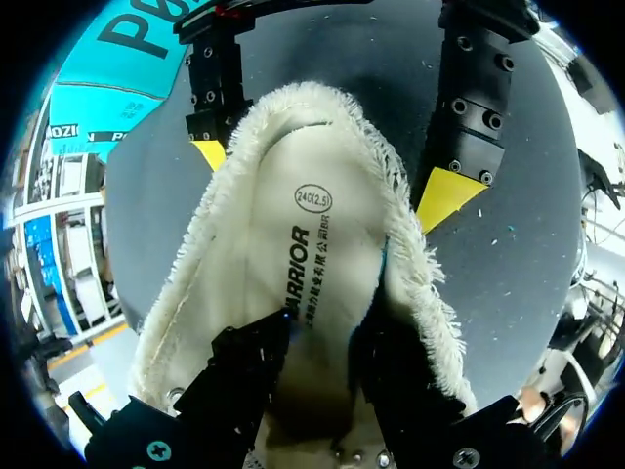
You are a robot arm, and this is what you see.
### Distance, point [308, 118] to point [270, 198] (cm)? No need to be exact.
4 centimeters

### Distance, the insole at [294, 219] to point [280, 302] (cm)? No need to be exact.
5 centimeters

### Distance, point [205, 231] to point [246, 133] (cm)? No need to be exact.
4 centimeters

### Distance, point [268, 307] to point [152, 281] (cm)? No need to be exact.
19 centimeters

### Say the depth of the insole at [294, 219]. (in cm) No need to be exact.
10 centimeters

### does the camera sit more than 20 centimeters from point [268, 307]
no

